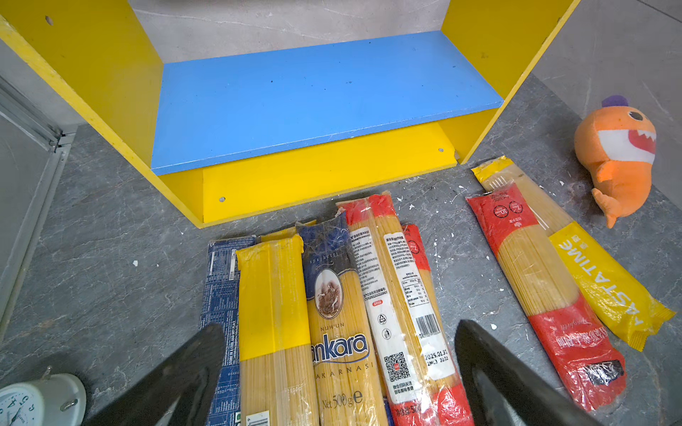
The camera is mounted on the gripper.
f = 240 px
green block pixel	green block not found
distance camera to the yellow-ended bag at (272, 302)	11.4 inches
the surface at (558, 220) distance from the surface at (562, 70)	19.2 inches
